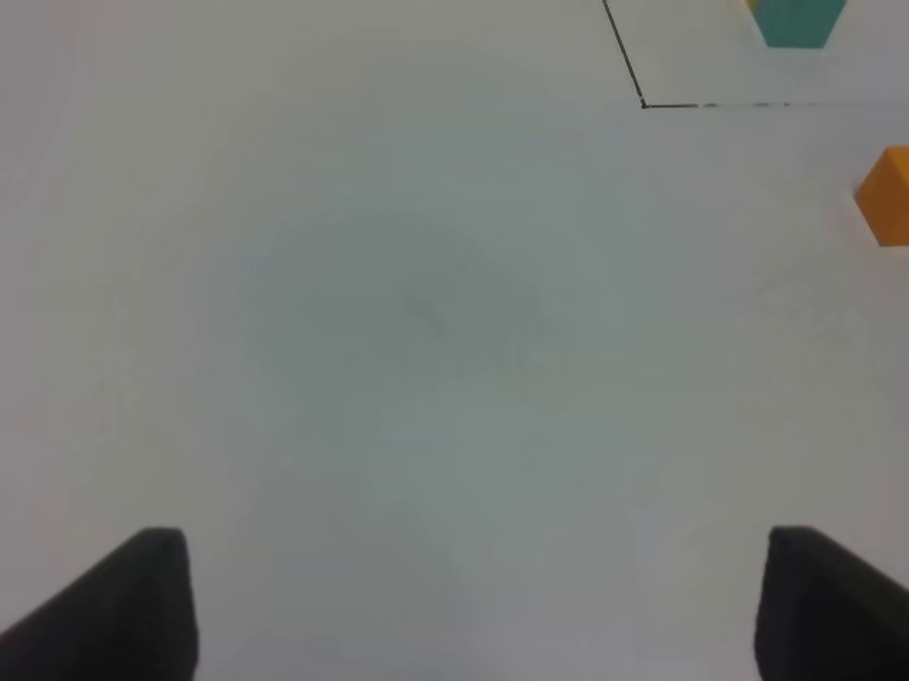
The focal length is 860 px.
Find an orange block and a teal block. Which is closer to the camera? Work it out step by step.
Orange block: at (882, 197), depth ≈ 48.4 cm
Teal block: at (787, 21), depth ≈ 57.1 cm
Depths: 48.4 < 57.1
Closer to the camera: orange block
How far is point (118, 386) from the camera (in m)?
0.392
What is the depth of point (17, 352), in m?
0.398
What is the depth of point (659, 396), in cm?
41.7
